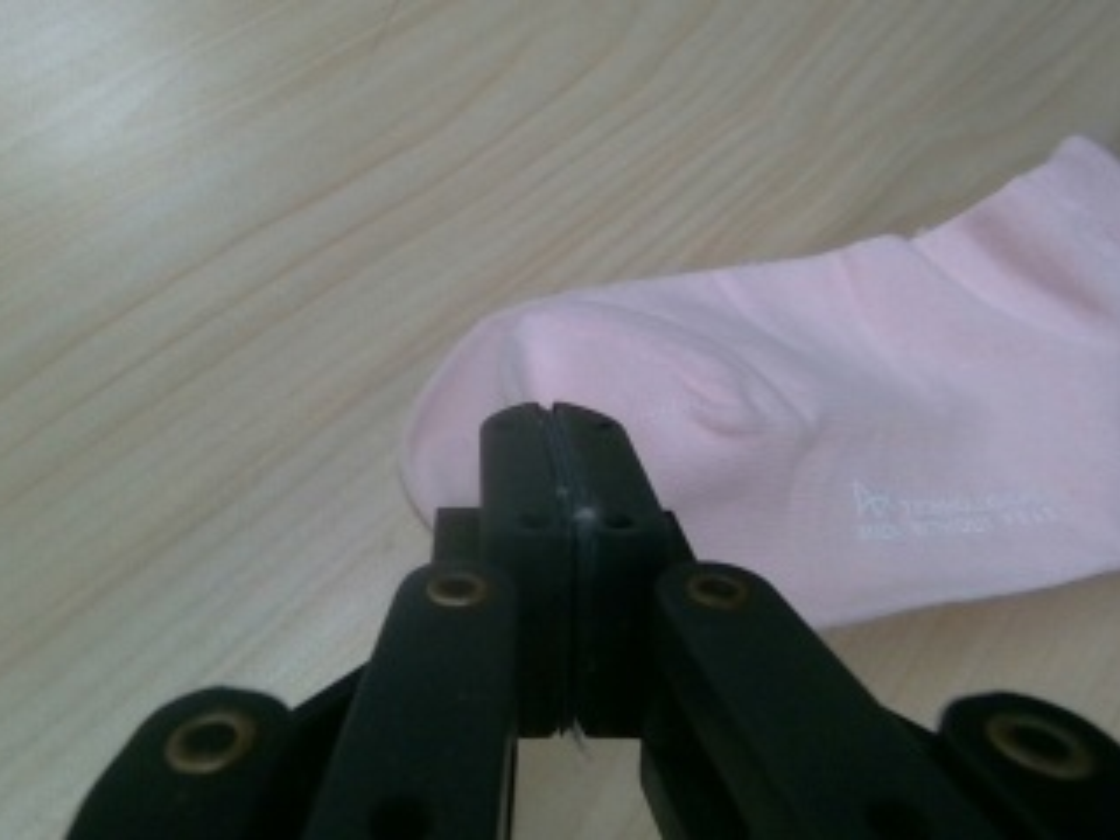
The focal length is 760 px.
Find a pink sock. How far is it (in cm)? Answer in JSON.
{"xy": [911, 411], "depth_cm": 16.4}
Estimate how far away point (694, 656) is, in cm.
6.3
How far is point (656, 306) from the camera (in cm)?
17.9
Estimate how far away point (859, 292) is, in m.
0.175
